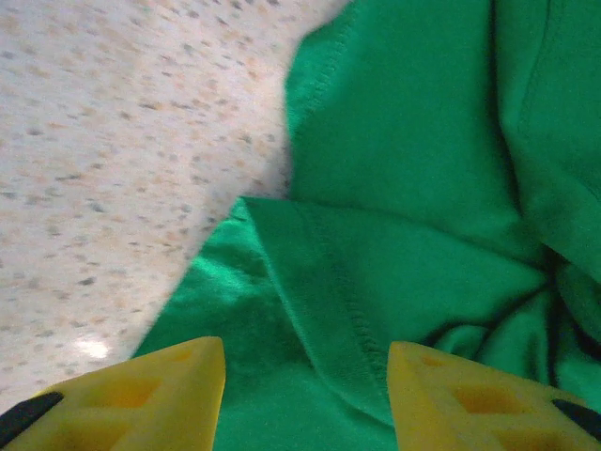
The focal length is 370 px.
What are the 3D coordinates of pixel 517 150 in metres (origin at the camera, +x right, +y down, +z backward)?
(0.084, -0.029, -0.140)

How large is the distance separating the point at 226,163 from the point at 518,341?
0.13 meters

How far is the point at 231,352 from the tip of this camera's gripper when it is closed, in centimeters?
4.8

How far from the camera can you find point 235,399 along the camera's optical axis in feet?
0.43

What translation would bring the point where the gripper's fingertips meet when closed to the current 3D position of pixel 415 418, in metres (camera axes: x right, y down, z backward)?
(0.021, 0.004, 0.022)

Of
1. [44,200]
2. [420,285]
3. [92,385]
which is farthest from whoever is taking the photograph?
[420,285]

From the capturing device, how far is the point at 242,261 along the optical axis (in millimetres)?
131

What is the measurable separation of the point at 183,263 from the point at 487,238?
4.69 inches

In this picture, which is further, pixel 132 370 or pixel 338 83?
pixel 338 83

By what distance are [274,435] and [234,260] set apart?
0.07 metres

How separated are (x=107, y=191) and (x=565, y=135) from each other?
0.558ft

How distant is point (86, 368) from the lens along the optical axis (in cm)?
12.9

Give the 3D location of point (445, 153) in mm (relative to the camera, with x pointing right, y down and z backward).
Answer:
(56, -27, -139)

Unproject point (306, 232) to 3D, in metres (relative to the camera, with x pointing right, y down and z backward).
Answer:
(0.002, 0.003, -0.123)

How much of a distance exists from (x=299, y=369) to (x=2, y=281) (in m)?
0.11

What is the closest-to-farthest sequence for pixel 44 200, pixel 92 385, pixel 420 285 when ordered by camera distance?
1. pixel 92 385
2. pixel 44 200
3. pixel 420 285

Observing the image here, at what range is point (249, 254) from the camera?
0.13 meters

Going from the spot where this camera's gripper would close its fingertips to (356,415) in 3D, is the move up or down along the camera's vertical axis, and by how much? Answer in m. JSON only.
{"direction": "down", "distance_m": 0.037}

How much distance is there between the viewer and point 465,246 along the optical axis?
0.472 feet

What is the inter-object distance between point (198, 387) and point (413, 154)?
10.8 centimetres

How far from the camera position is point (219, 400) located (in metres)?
0.09

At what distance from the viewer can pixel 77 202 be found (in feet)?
0.40

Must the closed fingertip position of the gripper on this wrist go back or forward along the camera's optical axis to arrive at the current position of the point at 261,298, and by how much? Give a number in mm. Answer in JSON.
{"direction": "forward", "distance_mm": 41}

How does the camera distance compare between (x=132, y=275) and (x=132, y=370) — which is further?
(x=132, y=275)

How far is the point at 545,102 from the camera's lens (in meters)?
0.14

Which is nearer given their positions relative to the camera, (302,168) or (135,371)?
(135,371)

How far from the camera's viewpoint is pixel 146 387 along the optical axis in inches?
2.81
